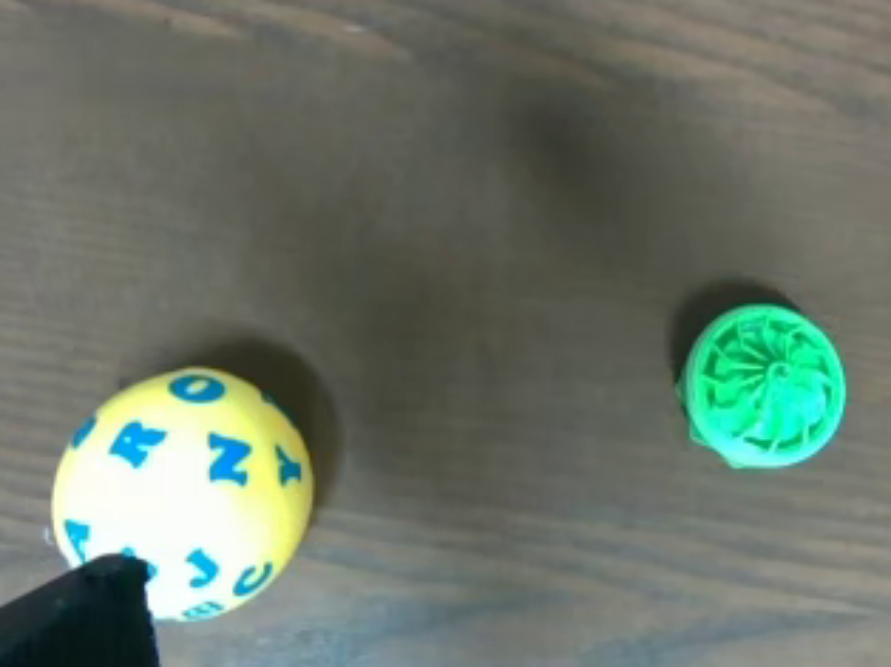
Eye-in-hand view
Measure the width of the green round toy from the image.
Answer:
Close to 2.0in.
